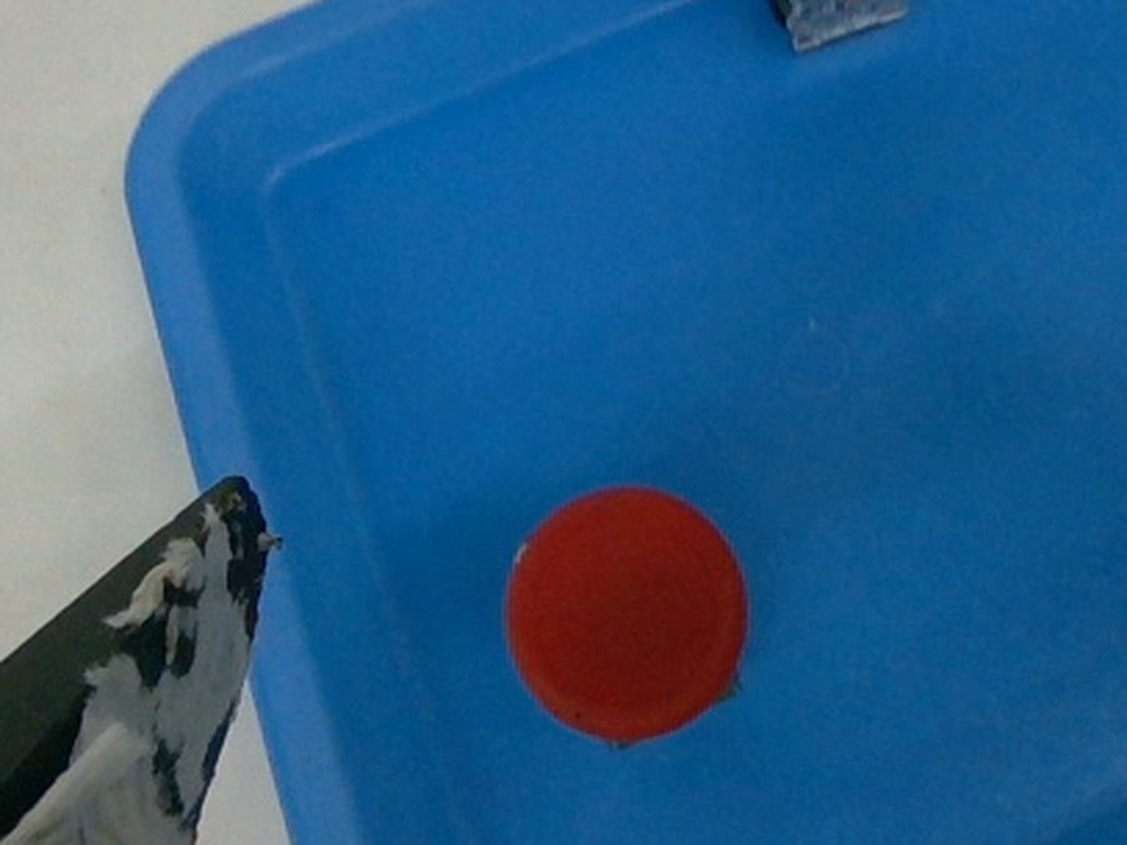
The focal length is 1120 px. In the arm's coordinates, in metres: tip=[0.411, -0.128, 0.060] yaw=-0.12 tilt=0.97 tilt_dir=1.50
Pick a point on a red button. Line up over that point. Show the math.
Red button: at (627, 613)
Spot straight below the gripper: (745, 621)
Offset right in the picture ≈ -0.018 m
Offset up in the picture ≈ 0.001 m
Picture right, in the arm's axes = (cos(yaw), sin(yaw)) = (cos(-0.12), sin(-0.12)) = (0.993, -0.120)
Picture up, in the arm's axes = (-sin(yaw), cos(yaw)) = (0.120, 0.993)
Move = offset right × picture right + offset up × picture up = -0.018 × (0.993, -0.120) + 0.001 × (0.120, 0.993) = (-0.018, 0.003) m
Goal = tip + move = (0.411, -0.128) + (-0.018, 0.003) = (0.393, -0.125) m
Distance to move = √((-0.018)² + 0.003²) = 0.018 m
Lined up before the move (within 0.02 m)? 0.018 < 0.02, so yes
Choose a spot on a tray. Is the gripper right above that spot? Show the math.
Tray: at (222, 234)
Spot straight below the gripper: (745, 621)
Offset right in the picture ≈ -0.120 m
Offset up in the picture ≈ 0.100 m
Picture right, in the arm's axes = (cos(yaw), sin(yaw)) = (cos(-0.12), sin(-0.12)) = (0.993, -0.120)
Picture up, in the arm's axes = (-sin(yaw), cos(yaw)) = (0.120, 0.993)
Move = offset right × picture right + offset up × picture up = -0.120 × (0.993, -0.120) + 0.100 × (0.120, 0.993) = (-0.107, 0.114) m
Goal = tip + move = (0.411, -0.128) + (-0.107, 0.114) = (0.304, -0.014) m
Distance to move = √((-0.107)² + 0.114²) = 0.156 m
Lined up (within 0.02 m)? 0.156 ≥ 0.02, so no
